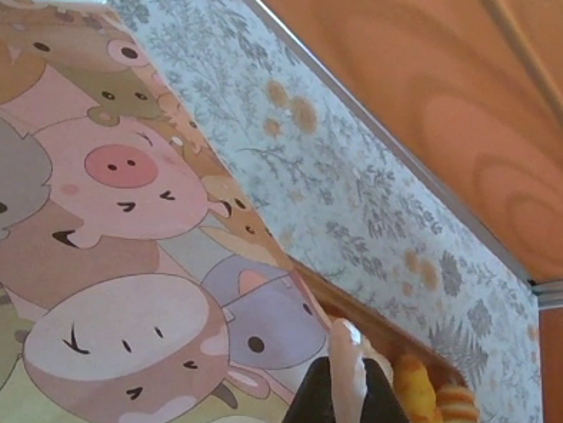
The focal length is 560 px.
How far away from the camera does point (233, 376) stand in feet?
0.63

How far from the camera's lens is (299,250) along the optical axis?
0.52 metres

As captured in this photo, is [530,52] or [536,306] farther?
[536,306]

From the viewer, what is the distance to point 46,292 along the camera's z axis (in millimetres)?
180

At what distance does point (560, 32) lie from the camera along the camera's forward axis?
0.55 metres

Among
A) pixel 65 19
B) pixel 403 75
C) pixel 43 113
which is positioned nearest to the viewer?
pixel 43 113

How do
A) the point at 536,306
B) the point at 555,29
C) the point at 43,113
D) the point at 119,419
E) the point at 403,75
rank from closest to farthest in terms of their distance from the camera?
1. the point at 119,419
2. the point at 43,113
3. the point at 555,29
4. the point at 403,75
5. the point at 536,306

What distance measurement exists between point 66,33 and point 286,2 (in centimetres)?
36.5

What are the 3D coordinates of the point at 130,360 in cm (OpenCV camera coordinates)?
(-4.7, 4.7, 18.0)

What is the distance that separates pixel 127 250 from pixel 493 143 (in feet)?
2.00

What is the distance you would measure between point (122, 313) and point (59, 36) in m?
0.14

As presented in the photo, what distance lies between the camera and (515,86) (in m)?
0.62

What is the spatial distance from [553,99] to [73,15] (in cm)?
54.5

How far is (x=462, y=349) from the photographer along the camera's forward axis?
69.3 centimetres

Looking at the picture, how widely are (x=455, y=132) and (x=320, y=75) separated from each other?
0.21 meters

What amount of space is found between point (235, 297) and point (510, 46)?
0.49m

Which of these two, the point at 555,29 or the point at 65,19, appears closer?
the point at 65,19

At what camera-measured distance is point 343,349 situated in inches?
3.60

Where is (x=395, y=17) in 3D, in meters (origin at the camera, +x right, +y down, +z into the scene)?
(0.120, -0.204, 0.573)

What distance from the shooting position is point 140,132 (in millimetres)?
241

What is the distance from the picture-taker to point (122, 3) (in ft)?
1.42

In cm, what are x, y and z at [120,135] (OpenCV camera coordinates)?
(-6.5, -3.1, 23.4)

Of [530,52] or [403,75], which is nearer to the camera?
[530,52]
